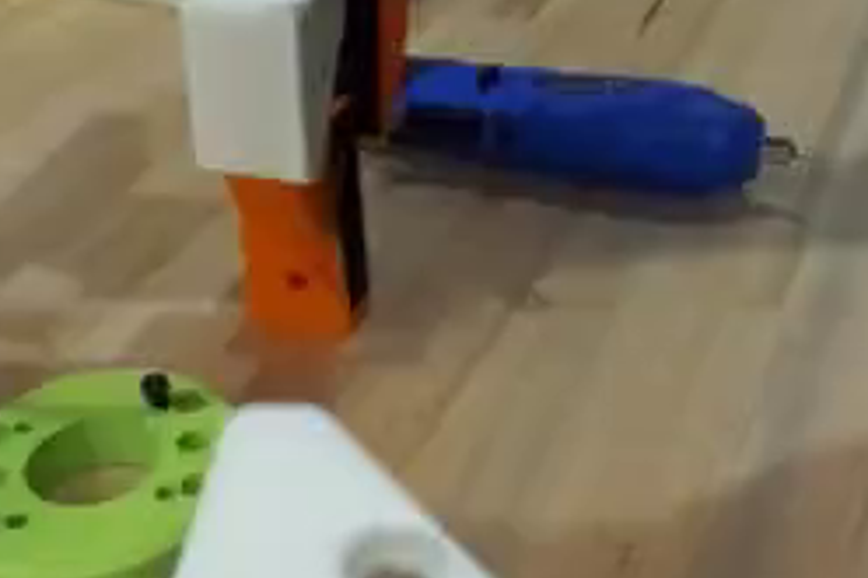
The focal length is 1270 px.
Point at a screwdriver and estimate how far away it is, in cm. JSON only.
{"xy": [596, 131], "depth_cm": 51.7}
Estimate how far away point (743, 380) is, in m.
0.438
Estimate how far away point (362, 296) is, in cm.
46.2
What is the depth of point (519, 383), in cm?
43.6
